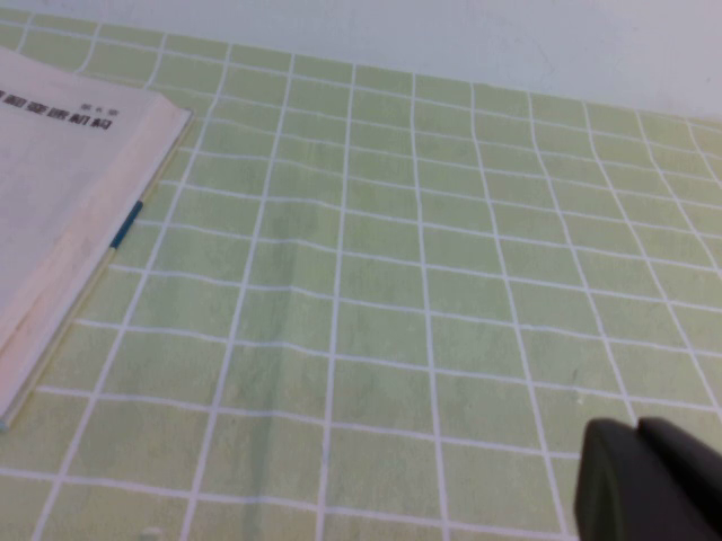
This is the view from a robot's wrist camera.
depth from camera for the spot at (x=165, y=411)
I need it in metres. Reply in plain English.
I'd estimate 0.272 m.
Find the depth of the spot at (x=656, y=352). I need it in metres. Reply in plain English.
Approximately 0.355 m.
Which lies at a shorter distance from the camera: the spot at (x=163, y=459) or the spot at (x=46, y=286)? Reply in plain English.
The spot at (x=163, y=459) is closer to the camera.
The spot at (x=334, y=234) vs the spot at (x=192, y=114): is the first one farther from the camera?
No.
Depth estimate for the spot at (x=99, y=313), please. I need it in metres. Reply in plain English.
The depth is 0.304 m.
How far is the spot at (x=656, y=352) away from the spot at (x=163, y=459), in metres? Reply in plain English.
Best guess: 0.248 m.
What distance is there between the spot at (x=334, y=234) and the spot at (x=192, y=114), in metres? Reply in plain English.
Close to 0.145 m.
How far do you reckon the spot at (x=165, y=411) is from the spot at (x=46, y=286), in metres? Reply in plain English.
About 0.083 m.
